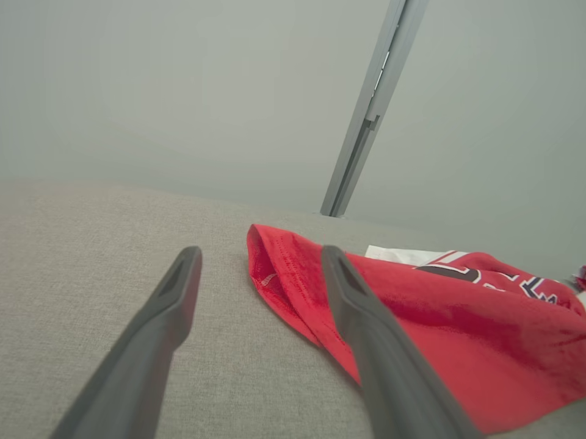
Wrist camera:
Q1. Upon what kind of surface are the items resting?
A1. A flat, greyish, textured surface

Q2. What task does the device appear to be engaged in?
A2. The gripper appears to be handling or preparing to pick up cloth items.

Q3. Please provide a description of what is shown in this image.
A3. Two dark gripper fingers extend over a greyish surface on which bright red fabric and a patterned red, white and black fabric lie, with a pale wall and a slanted metal post behind.

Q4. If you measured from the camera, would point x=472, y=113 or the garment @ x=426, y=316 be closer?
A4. the garment @ x=426, y=316

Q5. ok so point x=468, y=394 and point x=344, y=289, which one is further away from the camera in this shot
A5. point x=468, y=394

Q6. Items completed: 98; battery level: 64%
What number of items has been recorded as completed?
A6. 98 items

